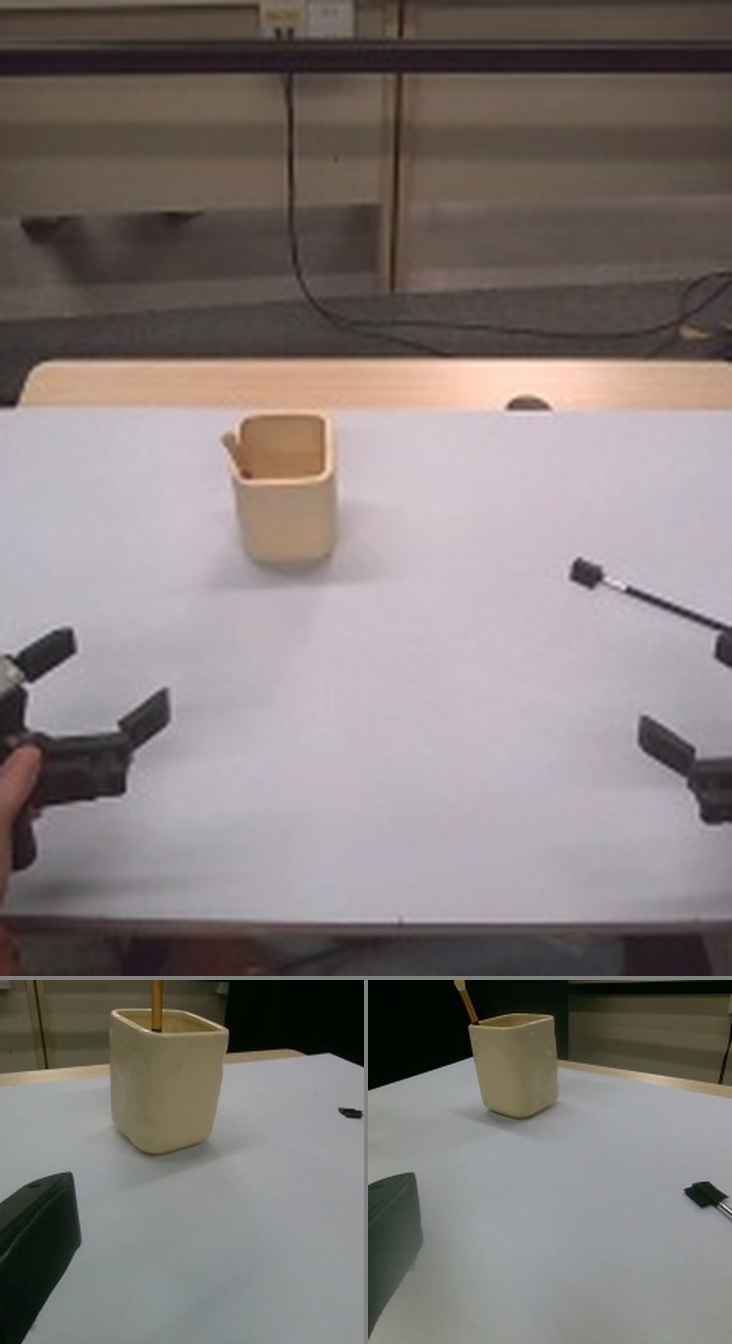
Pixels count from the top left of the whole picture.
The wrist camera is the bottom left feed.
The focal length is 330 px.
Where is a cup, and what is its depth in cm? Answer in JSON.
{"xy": [167, 1079], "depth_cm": 25.6}
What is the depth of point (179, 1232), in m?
0.23
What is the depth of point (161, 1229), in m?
0.23
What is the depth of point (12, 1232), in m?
0.06
